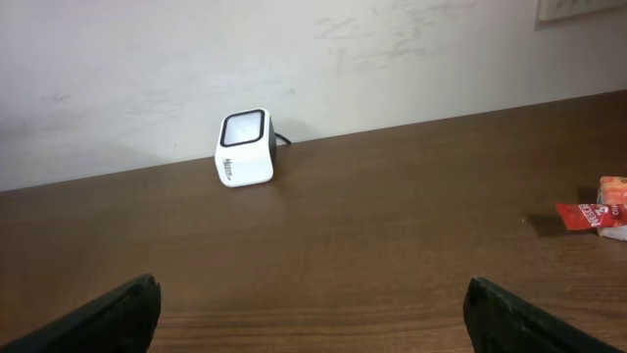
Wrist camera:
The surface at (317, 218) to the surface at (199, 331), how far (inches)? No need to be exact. 7 inches
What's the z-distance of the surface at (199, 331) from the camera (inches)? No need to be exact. 12 inches
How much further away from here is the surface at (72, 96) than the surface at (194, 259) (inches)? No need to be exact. 9 inches
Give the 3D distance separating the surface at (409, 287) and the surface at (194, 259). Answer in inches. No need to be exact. 10 inches
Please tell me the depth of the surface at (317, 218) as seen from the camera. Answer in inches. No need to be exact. 16 inches
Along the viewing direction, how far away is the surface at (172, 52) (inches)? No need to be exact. 22 inches
